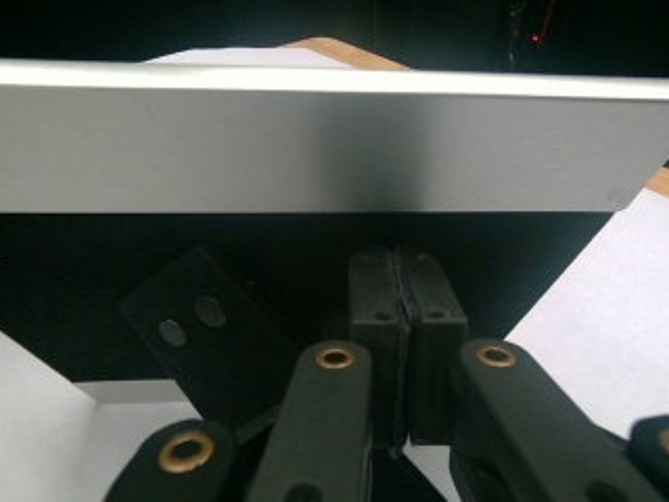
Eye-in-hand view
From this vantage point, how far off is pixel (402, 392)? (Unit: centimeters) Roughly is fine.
8cm
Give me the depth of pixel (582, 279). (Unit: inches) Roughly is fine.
10in
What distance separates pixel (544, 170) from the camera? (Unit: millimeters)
102mm
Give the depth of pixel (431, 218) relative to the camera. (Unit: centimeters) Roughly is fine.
10cm
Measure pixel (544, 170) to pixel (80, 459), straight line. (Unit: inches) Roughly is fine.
7in
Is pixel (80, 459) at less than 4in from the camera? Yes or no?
No
